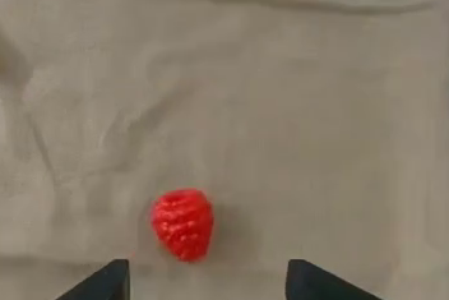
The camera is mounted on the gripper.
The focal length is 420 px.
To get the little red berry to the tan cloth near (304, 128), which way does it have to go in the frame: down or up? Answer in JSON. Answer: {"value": "up"}
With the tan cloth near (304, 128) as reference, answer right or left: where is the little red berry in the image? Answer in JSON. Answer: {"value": "left"}
